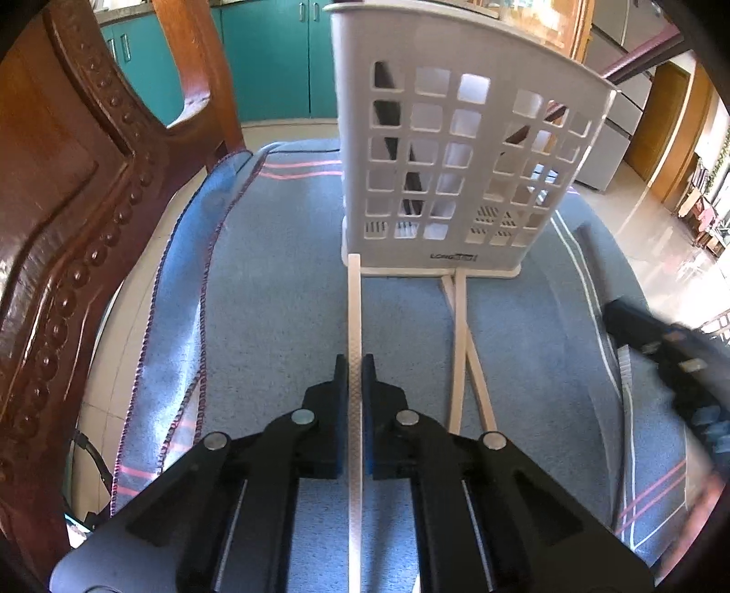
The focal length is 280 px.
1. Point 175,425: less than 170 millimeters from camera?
yes
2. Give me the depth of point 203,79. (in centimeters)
14.4 centimeters
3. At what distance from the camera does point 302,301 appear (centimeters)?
16.4 centimeters
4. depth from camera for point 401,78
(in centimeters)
8.3 centimeters
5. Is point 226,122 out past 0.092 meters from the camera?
yes
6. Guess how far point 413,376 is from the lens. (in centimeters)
14.3 centimeters
